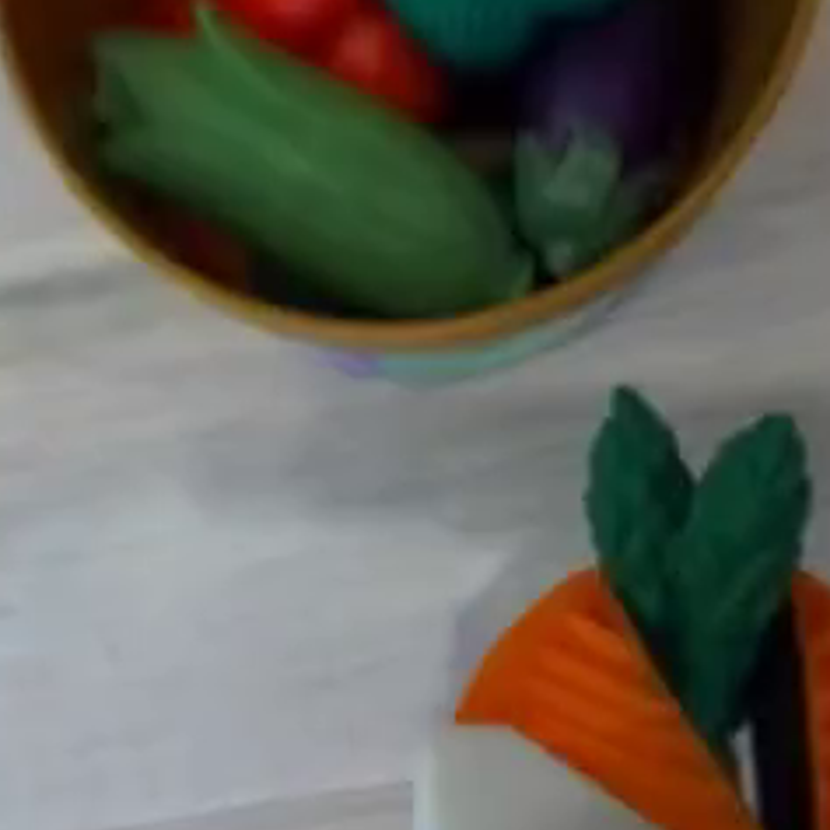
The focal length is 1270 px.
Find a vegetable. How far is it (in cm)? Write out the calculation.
Location: (264, 141)
Edges: (263, 249), (354, 92)
Apparent span = √((354 - 263)² + (249 - 92)²) = 181 px
True span ≈ 3.4 cm
Distance from the camera = focal length · true span / apparent span = 1270 · 3.4 / 181 = 23.9 cm
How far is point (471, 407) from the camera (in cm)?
30.6
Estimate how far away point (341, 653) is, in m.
0.311
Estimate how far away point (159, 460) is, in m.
0.315
